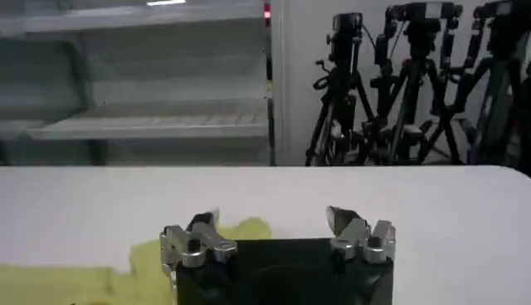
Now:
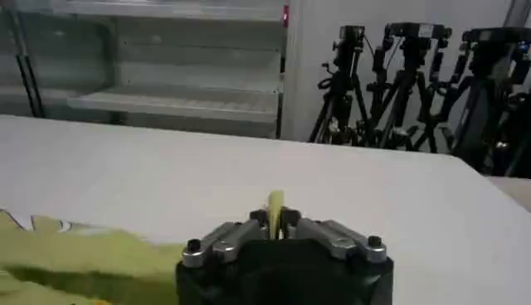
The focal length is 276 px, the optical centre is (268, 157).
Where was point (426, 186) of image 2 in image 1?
[492, 226]
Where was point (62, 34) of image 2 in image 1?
[17, 57]
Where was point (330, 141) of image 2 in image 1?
[334, 148]
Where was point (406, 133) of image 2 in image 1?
[419, 130]
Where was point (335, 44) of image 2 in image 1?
[329, 37]
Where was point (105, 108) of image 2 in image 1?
[74, 136]
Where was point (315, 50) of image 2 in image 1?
[305, 48]
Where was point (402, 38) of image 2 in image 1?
[406, 22]
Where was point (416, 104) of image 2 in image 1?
[428, 96]
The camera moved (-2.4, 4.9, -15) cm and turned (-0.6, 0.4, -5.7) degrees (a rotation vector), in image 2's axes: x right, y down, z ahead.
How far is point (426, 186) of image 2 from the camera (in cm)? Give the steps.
Same point in image 1: (492, 226)
Lens distortion: small
With the camera's turn undone = (492, 226) rotated by (0.6, -0.4, 5.7) degrees = (480, 244)
Parallax in y = 244 - 186 = 58 px
Pixels from centre = 244 - 157 = 87 px
Depth = (focal length * move down - pixels from centre * move ahead) / parallax = (276 * 4.9 - 87 * (-15)) / 58 = (1352.4 - (-1305)) / 58 = 2657.4 / 58 = 45.8 cm
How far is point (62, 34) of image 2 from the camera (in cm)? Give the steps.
Same point in image 1: (17, 57)
Lens distortion: small
With the camera's turn undone = (17, 57) rotated by (0.6, -0.4, 5.7) degrees = (24, 28)
Parallax in x = 24 - 62 = -38 px
Pixels from centre = 24 - 268 = -244 px
Depth = (focal length * move right - pixels from centre * move ahead) / parallax = (276 * (-2.4) - (-244) * (-15)) / (-38) = (-662.4 - 3660) / (-38) = -4322.4 / (-38) = 113.7 cm
